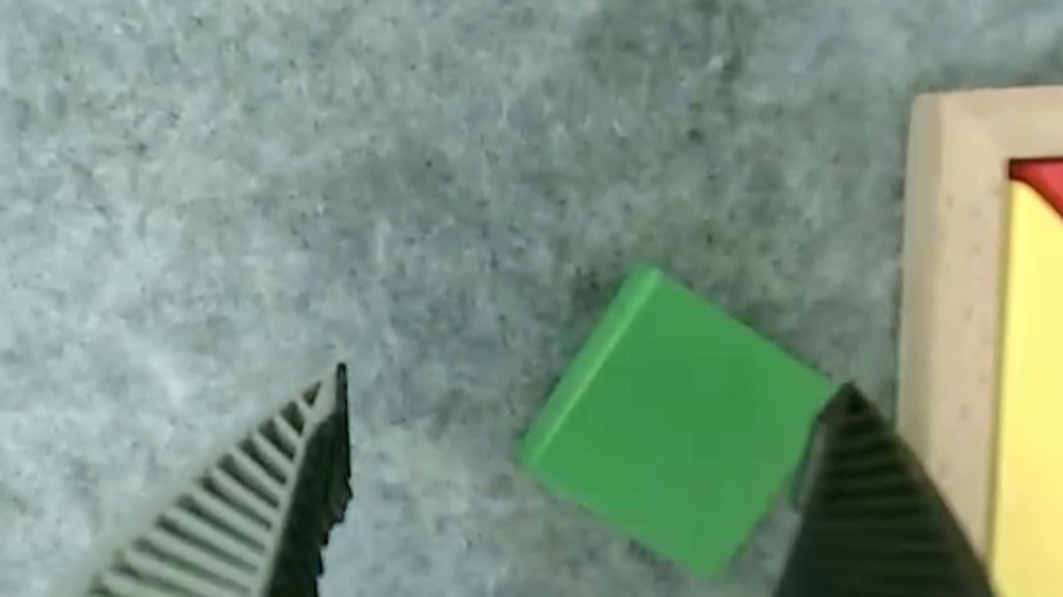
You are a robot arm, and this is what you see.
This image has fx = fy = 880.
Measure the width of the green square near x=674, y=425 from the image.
3.3 centimetres
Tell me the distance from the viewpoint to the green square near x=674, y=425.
12.0 centimetres
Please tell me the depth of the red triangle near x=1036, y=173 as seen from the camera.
11.7 centimetres
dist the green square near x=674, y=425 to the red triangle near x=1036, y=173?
5.8 centimetres
